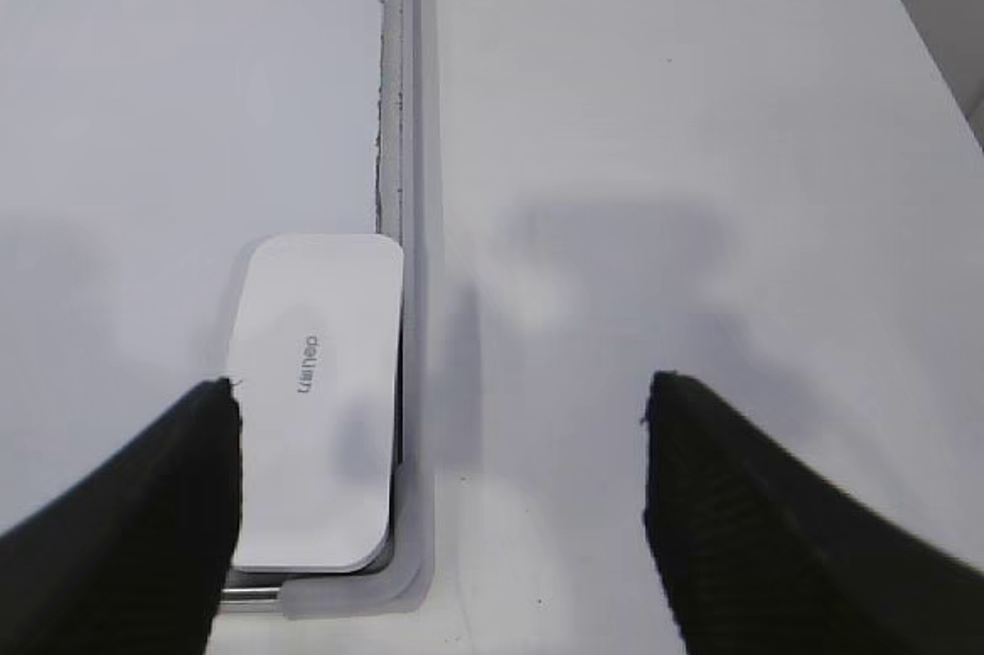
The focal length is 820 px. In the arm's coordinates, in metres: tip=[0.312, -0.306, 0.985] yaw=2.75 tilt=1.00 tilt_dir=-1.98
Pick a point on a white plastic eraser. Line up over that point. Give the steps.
White plastic eraser: at (315, 337)
Going straight down, the gripper lands at: (420, 636)
Gap right in the image ≈ -0.037 m
Gap up in the image ≈ 0.093 m
Image right, in the arm's axes = (cos(yaw), sin(yaw)) = (cos(2.75), sin(2.75)) = (-0.924, 0.382)
Image up, in the arm's axes = (-sin(yaw), cos(yaw)) = (-0.382, -0.924)
Move = gap right · image right + gap up · image up = -0.037 · (-0.924, 0.382) + 0.093 · (-0.382, -0.924) = (-0.001, -0.100) m
Goal = tip + move = (0.312, -0.306) + (-0.001, -0.100) = (0.311, -0.406) m
Distance to move = √((-0.001)² + (-0.100)²) = 0.100 m
Lined up before the move (within 0.02 m)? 0.100 ≥ 0.02, so no
